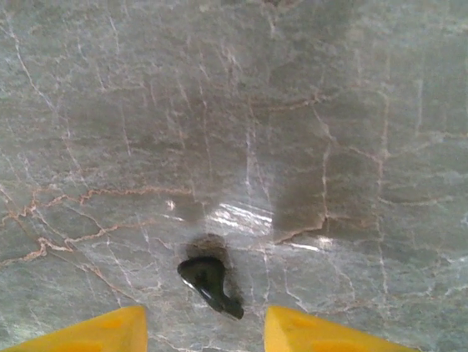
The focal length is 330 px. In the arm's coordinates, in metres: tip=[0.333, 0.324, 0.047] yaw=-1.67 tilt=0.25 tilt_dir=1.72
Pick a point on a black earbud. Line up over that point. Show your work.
Black earbud: pixel (209, 285)
Where the gripper would land: (221, 268)
Gap right in the image ≈ -0.003 m
Gap up in the image ≈ -0.005 m
Image right, in the arm's axes = (cos(yaw), sin(yaw)) = (cos(-1.67), sin(-1.67)) = (-0.099, -0.995)
Image up, in the arm's axes = (-sin(yaw), cos(yaw)) = (0.995, -0.099)
Move = gap right × image right + gap up × image up = -0.003 × (-0.099, -0.995) + (-0.005) × (0.995, -0.099) = (-0.005, 0.003) m
New position = tip + move = (0.333, 0.324) + (-0.005, 0.003) = (0.328, 0.327) m
Distance to move = √((-0.005)² + 0.003²) = 0.006 m
Lined up before the move (within 0.02 m)? 0.006 < 0.02, so yes
